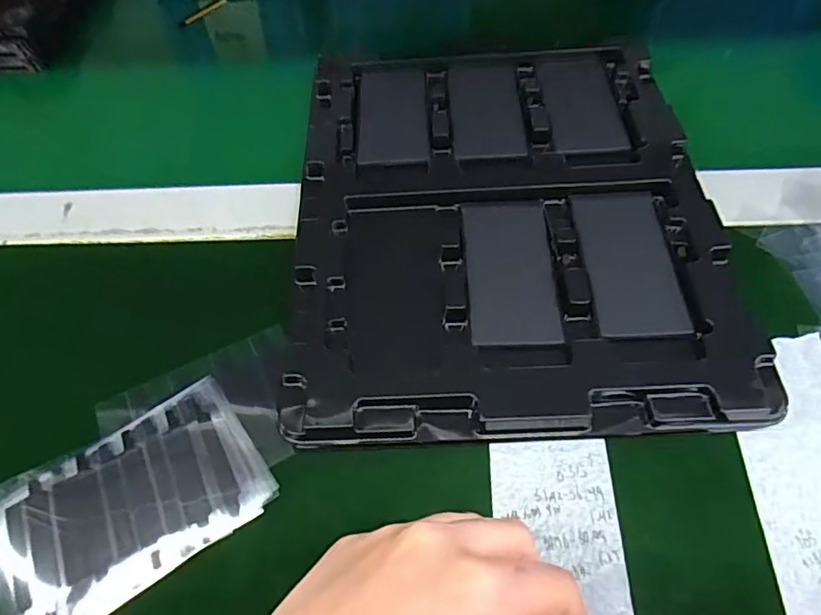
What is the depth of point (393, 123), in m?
0.350
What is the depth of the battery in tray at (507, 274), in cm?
28.0
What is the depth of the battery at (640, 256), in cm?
27.6
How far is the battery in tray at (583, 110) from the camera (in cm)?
34.3
